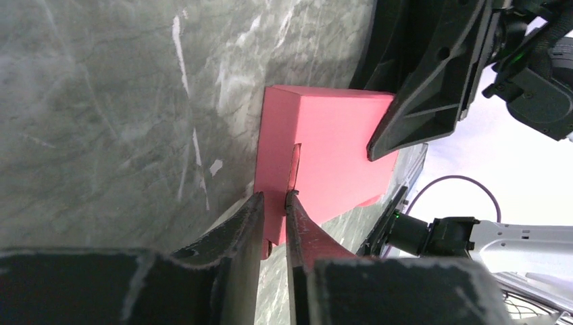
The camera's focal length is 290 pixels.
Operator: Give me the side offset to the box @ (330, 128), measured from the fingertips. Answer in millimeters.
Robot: right 30 mm
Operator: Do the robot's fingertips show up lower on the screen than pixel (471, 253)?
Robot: no
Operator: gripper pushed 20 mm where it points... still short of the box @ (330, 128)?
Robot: yes
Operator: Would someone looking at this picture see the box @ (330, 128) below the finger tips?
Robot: no
